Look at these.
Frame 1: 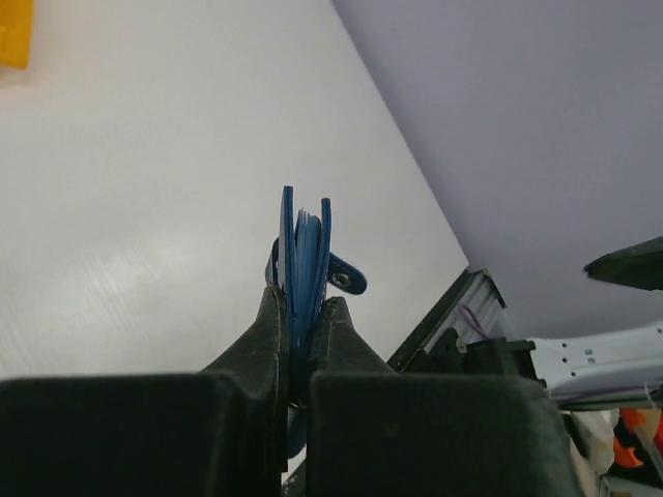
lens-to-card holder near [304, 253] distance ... 0.136 m
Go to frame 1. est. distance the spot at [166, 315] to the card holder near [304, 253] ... 0.276 m
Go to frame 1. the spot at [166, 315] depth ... 0.366 m
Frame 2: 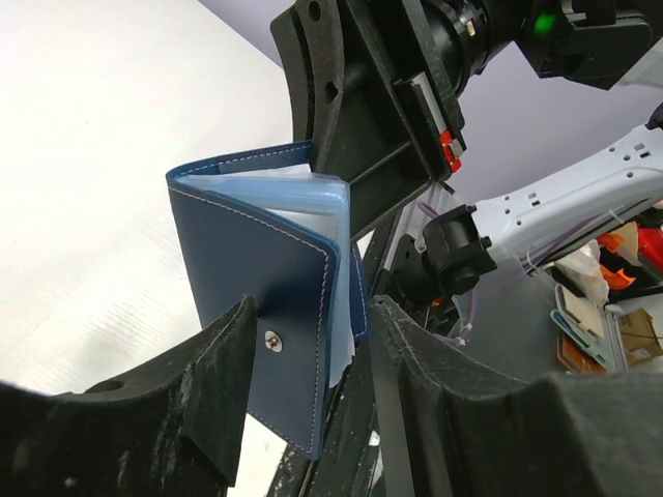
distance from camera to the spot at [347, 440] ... 0.412 m
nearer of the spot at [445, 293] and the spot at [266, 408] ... the spot at [266, 408]
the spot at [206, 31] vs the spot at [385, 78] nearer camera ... the spot at [385, 78]
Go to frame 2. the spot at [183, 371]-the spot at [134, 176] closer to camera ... the spot at [183, 371]
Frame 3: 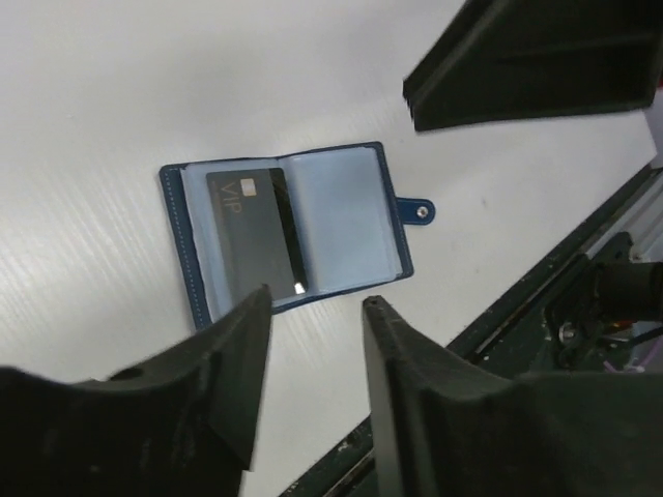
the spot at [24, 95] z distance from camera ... 0.210 m
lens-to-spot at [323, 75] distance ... 0.306 m
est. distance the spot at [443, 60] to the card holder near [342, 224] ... 0.144 m
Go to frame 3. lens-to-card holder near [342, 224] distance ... 0.287 m
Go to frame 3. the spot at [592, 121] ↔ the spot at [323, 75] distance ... 0.388 m
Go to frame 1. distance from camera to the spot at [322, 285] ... 0.130 m
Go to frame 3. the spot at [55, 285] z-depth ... 0.209 m
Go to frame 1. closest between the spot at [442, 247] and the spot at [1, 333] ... the spot at [1, 333]
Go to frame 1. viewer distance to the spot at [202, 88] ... 0.480 m
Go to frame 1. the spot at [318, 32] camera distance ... 0.695 m
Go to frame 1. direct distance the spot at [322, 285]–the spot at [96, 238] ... 0.296 m
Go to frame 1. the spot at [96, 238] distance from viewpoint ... 0.346 m
